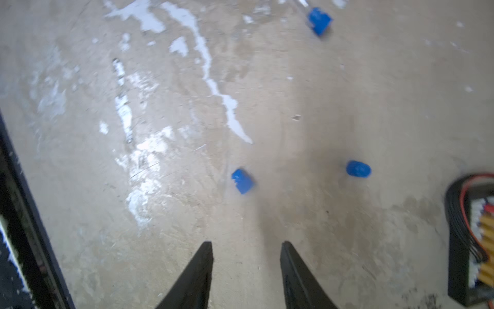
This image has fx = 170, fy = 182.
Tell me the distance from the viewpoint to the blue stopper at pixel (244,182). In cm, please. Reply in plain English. From where the picture was taken, the blue stopper at pixel (244,182) is about 16.7 cm away.
